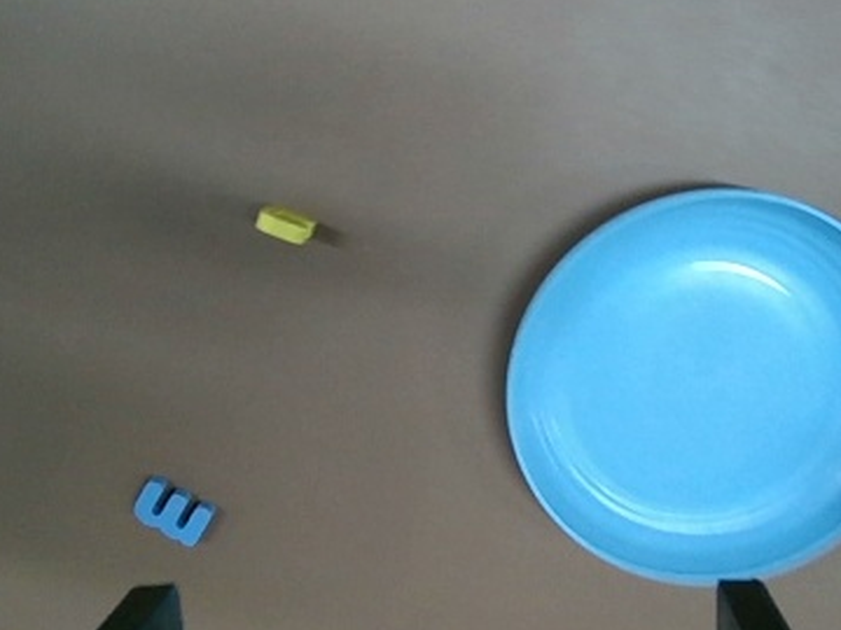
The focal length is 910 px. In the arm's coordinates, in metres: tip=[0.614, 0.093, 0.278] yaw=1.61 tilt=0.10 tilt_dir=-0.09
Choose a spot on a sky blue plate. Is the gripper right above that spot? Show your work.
Sky blue plate: at (718, 376)
Going straight down, the gripper lands at: (491, 264)
Offset right in the image: about 0.111 m
Offset up in the image: about -0.056 m
Image right, in the arm's axes = (cos(yaw), sin(yaw)) = (cos(1.61), sin(1.61)) = (-0.039, 0.999)
Image up, in the arm's axes = (-sin(yaw), cos(yaw)) = (-0.999, -0.039)
Move = offset right * image right + offset up * image up = 0.111 * (-0.039, 0.999) + (-0.056) * (-0.999, -0.039) = (0.052, 0.113) m
Target = tip + move = (0.614, 0.093) + (0.052, 0.113) = (0.666, 0.206) m
Distance to move = sqrt(0.052^2 + 0.113^2) = 0.124 m
Lined up (within 0.02 m)? 0.124 >= 0.02, so no
